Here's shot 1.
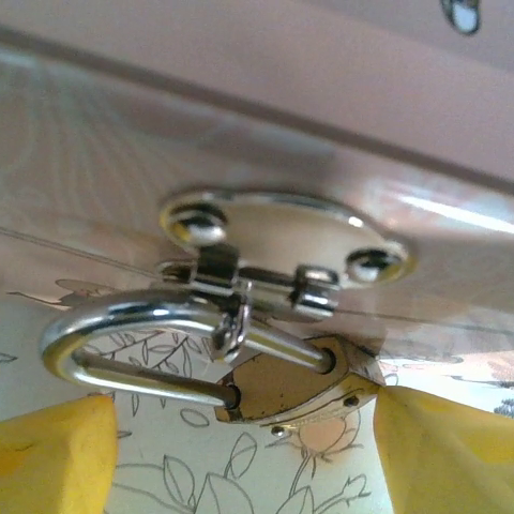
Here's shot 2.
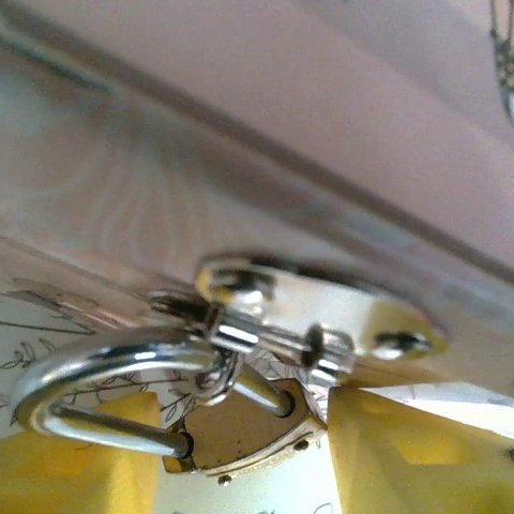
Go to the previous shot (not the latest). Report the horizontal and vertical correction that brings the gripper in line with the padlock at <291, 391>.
1.0 centimetres to the right, 0.5 centimetres up
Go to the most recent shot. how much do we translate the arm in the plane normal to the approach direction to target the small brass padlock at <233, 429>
0.2 centimetres to the left, 0.2 centimetres down
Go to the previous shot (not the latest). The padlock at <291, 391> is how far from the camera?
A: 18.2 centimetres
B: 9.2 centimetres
B
